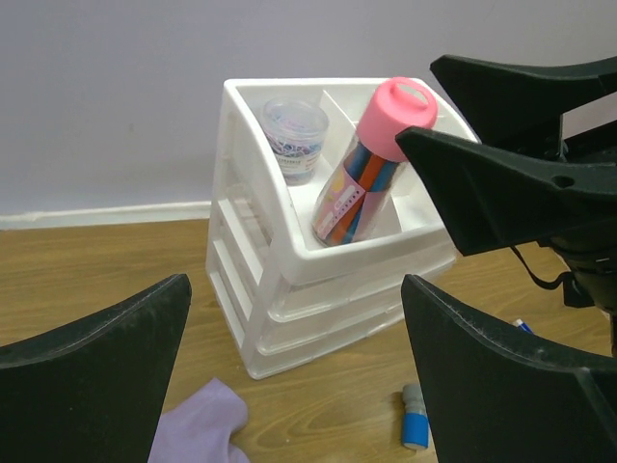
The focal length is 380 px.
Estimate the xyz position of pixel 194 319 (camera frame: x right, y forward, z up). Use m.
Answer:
(-0.140, 0.453, -0.100)

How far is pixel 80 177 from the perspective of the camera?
49.0cm

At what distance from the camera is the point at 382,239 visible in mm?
297

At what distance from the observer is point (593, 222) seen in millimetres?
171

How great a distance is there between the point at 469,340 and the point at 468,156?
4.92 inches

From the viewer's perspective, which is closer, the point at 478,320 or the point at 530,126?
the point at 478,320

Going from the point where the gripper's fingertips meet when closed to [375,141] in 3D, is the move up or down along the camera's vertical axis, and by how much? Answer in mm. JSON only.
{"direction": "up", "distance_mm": 74}

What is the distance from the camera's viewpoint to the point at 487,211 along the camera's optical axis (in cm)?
20.0

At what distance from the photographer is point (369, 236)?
30.9 cm

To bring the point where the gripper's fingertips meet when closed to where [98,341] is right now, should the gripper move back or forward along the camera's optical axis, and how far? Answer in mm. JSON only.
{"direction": "back", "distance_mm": 62}

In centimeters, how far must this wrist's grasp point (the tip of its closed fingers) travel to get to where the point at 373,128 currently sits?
11.3

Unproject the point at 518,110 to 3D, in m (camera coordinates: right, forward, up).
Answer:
(0.138, 0.250, 0.084)

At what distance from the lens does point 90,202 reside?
524mm

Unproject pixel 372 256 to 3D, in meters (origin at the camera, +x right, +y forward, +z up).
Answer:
(0.049, 0.301, -0.016)

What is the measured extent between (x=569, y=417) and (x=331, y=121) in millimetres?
333

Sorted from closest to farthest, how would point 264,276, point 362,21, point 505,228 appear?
point 505,228
point 264,276
point 362,21

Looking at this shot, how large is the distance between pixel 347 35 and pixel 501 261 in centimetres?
46.5

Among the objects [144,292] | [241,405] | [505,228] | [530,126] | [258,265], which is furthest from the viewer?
[241,405]

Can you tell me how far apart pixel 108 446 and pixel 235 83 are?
0.290 metres

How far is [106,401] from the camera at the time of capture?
90mm

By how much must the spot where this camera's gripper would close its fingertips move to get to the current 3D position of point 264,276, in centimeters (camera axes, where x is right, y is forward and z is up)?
(-3.3, 16.8, -1.5)

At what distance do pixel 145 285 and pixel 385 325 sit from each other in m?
0.314

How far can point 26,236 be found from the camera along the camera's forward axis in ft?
1.535

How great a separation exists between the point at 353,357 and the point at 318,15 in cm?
40.8

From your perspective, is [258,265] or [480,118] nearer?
[480,118]

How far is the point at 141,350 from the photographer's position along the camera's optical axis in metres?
0.108

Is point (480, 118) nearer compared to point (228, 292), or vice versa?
point (480, 118)
